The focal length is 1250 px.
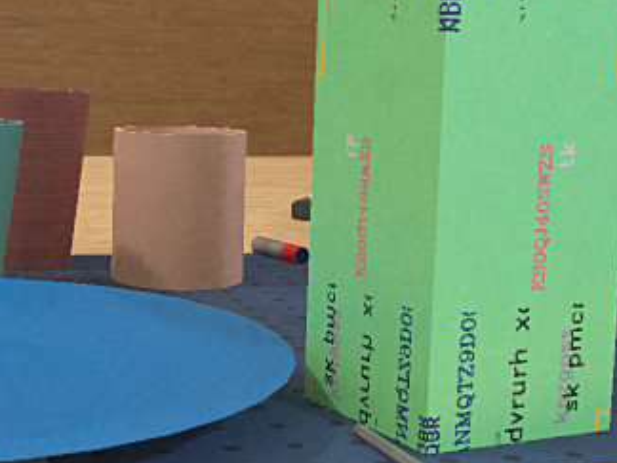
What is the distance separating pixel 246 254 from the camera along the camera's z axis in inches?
28.32

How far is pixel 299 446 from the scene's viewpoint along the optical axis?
366 millimetres

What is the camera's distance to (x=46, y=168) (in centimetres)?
62.5

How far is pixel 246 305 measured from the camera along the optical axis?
0.570 meters

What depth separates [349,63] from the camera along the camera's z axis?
0.388 m

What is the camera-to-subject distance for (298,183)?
1.143 meters

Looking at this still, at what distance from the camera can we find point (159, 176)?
0.593 m

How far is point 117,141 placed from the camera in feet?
1.997
